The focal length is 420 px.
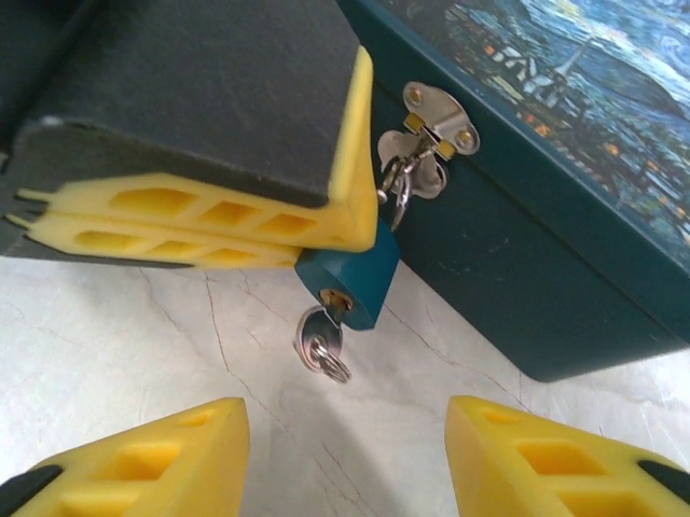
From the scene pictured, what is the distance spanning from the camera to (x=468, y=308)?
0.475 feet

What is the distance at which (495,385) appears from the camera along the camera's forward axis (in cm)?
14.3

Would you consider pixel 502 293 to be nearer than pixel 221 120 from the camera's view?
No

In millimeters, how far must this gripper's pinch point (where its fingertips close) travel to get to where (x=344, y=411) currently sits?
38

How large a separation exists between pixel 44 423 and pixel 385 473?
0.094 meters

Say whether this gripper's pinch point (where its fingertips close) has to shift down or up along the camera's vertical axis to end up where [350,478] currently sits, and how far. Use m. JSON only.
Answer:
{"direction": "down", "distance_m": 0.028}

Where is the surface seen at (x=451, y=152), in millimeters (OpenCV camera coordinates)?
(27, -26, 102)

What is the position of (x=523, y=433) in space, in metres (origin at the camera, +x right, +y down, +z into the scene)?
(0.032, 0.030, 0.073)

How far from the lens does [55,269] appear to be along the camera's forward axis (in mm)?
127

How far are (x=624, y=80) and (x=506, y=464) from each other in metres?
0.095

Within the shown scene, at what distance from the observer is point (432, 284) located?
150 millimetres

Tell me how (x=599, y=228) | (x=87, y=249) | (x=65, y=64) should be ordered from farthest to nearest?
1. (x=599, y=228)
2. (x=87, y=249)
3. (x=65, y=64)

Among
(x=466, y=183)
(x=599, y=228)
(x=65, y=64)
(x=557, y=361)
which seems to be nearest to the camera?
(x=65, y=64)

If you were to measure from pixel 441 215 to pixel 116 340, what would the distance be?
10.1 centimetres

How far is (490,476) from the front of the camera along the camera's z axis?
69mm

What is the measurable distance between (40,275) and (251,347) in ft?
0.218

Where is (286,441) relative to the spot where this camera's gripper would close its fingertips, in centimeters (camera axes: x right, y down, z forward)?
(-1.7, 1.7, 2.9)

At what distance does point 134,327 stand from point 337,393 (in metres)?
0.064

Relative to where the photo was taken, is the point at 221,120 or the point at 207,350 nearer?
the point at 221,120

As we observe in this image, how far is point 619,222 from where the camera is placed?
0.084 metres

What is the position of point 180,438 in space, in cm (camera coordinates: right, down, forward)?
(-2.8, 3.1, 7.3)

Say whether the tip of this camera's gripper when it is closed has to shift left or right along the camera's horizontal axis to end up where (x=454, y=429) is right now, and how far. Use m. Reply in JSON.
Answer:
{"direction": "right", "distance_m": 0.022}

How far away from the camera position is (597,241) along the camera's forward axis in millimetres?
90

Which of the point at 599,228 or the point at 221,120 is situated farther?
the point at 599,228

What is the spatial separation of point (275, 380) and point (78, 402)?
5.4cm

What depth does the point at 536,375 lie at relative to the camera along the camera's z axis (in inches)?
5.65

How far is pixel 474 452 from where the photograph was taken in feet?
0.249
